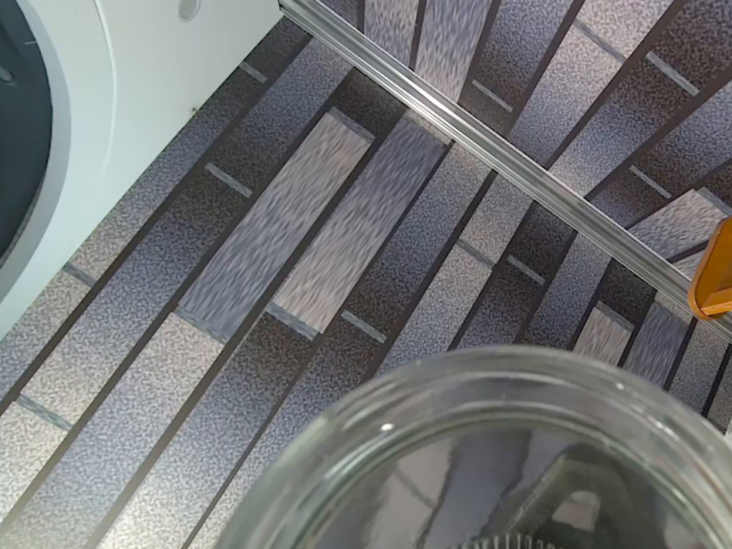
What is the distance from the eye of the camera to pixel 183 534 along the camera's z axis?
0.744m

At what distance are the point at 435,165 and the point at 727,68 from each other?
1.496ft

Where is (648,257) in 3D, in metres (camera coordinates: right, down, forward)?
(0.484, -0.028, 0.802)

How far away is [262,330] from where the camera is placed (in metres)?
0.790

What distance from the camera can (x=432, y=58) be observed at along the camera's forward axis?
784 mm

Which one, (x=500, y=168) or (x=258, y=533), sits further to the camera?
(x=500, y=168)

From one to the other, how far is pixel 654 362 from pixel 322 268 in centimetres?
56.6

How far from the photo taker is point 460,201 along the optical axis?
0.835 meters

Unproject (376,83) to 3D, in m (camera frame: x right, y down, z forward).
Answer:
(0.026, -0.284, 0.862)

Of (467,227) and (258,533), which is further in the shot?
(467,227)

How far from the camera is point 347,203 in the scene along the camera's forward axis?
0.826 meters

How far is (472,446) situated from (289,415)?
72.1cm

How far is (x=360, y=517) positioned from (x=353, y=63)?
858 millimetres

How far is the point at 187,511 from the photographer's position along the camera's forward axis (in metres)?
0.749

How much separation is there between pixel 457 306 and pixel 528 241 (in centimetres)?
16.2

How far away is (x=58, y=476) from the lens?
75.4 centimetres

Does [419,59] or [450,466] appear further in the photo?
[419,59]

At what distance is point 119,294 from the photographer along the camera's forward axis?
79.2 centimetres

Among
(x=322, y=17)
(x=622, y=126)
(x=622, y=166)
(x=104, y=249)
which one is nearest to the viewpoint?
(x=622, y=126)

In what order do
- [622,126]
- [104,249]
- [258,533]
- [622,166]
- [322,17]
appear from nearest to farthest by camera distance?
1. [258,533]
2. [622,126]
3. [622,166]
4. [104,249]
5. [322,17]

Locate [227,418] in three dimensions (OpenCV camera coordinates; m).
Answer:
(-0.175, 0.183, 0.769)

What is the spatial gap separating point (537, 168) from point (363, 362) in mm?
403

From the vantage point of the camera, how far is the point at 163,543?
0.742 meters
